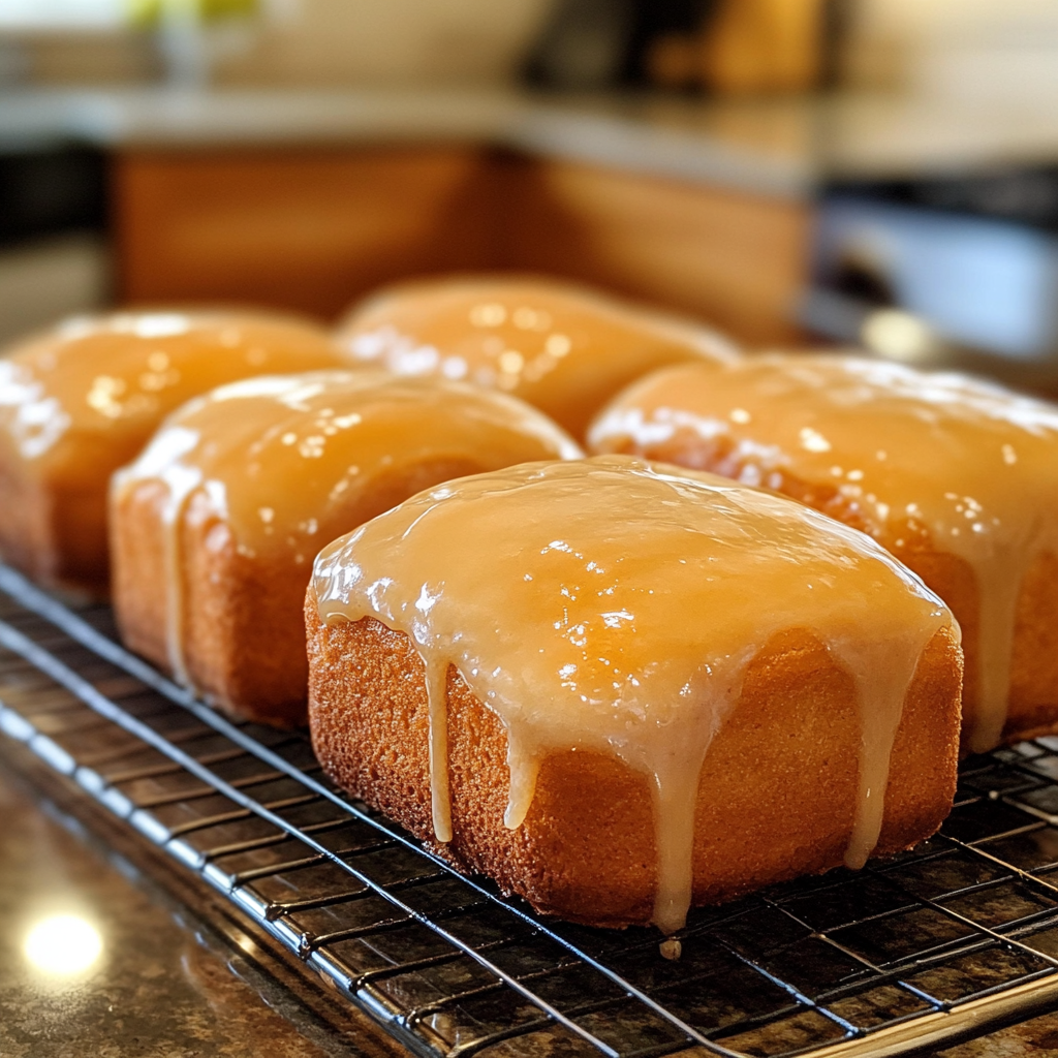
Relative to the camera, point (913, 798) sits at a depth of 419 millimetres.
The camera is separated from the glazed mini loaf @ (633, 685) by 385 millimetres.
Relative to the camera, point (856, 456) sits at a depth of 472 millimetres.
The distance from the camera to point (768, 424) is 492 millimetres.
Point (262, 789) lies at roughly 449 millimetres from the camera.
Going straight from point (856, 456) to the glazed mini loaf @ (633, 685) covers 107 millimetres.
